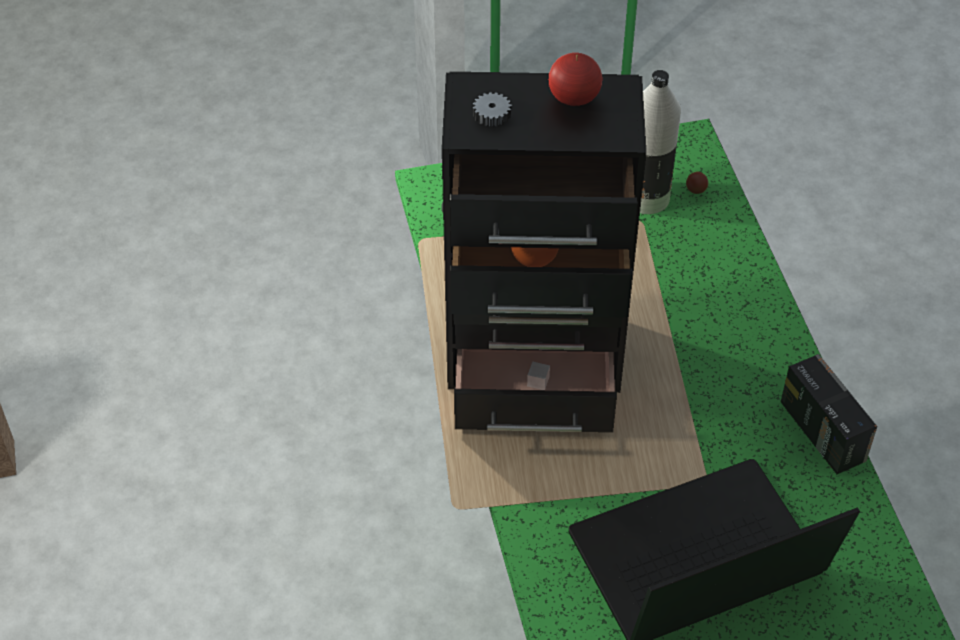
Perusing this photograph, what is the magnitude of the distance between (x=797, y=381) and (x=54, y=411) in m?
2.00

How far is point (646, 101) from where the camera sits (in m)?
2.94

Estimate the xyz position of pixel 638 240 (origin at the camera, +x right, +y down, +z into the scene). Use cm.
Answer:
(29.8, -14.9, 307.7)

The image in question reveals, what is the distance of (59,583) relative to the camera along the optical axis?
12.052ft

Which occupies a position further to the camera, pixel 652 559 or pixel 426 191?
pixel 426 191

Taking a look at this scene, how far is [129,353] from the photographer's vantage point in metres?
4.10

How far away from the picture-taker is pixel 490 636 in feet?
11.77

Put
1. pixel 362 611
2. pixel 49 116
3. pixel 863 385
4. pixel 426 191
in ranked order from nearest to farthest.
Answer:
pixel 426 191 < pixel 362 611 < pixel 863 385 < pixel 49 116

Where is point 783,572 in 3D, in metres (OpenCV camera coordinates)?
(0.468, 0.389, 2.526)

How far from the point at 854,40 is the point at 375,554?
2227mm

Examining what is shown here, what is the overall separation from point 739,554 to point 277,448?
175.5cm

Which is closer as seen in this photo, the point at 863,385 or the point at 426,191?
the point at 426,191

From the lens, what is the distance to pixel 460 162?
2.49 metres

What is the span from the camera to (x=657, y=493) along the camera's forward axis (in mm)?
2700

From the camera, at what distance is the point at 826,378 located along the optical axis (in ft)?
8.99

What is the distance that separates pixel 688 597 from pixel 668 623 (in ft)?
0.28

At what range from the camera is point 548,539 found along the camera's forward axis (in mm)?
2657
